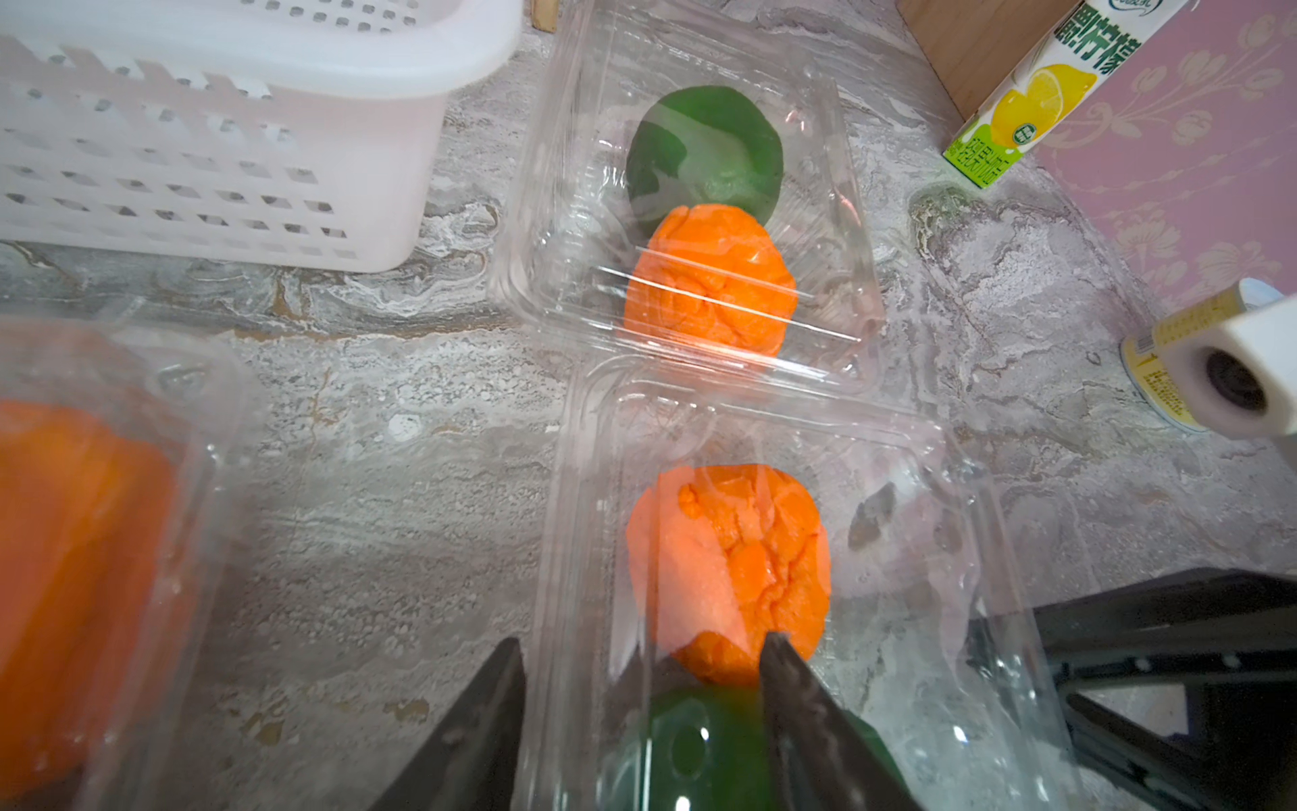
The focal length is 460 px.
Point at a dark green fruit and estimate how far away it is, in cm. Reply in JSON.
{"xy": [704, 153], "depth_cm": 21.2}
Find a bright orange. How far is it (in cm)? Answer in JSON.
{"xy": [727, 528], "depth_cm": 13.5}
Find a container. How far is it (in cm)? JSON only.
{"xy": [209, 128], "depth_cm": 10.2}
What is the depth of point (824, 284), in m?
0.26
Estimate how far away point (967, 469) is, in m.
0.23
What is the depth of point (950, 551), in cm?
21.0
